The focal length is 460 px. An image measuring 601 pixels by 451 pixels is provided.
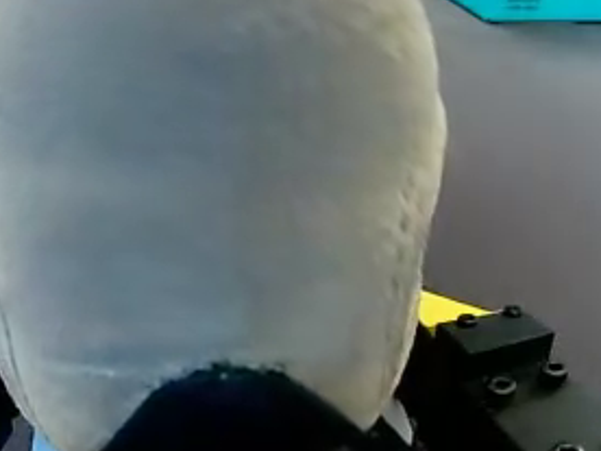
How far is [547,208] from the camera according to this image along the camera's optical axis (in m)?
0.18

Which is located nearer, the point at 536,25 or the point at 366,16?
the point at 366,16

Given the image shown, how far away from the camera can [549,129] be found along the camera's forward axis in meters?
0.22

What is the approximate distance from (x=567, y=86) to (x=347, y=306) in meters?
0.28

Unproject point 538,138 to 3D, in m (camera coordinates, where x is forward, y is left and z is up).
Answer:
(0.217, -0.128, 0.038)

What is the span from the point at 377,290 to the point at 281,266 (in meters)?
0.01

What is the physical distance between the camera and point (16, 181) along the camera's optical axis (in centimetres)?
4.7

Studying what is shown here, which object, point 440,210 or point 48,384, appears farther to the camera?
point 440,210

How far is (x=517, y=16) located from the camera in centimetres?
34.3

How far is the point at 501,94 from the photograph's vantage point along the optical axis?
25.0cm

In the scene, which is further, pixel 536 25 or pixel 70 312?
pixel 536 25

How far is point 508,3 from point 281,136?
379 mm

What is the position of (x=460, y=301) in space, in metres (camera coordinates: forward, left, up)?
(0.146, -0.054, -0.027)

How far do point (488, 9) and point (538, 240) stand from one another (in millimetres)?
263

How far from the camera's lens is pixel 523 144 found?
21.2 centimetres

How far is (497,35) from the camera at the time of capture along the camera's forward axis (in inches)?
12.61

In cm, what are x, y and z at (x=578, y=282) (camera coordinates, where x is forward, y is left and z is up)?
(14.9, -10.4, -2.7)

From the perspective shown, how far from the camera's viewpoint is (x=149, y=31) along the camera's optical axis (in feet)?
0.14

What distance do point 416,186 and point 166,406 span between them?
4.3cm

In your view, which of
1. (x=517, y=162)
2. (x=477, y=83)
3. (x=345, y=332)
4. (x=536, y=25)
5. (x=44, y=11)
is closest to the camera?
(x=44, y=11)

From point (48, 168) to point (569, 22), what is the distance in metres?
0.47

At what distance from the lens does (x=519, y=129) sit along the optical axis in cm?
22.2

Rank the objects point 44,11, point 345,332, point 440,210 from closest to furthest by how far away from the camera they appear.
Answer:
point 44,11 < point 345,332 < point 440,210
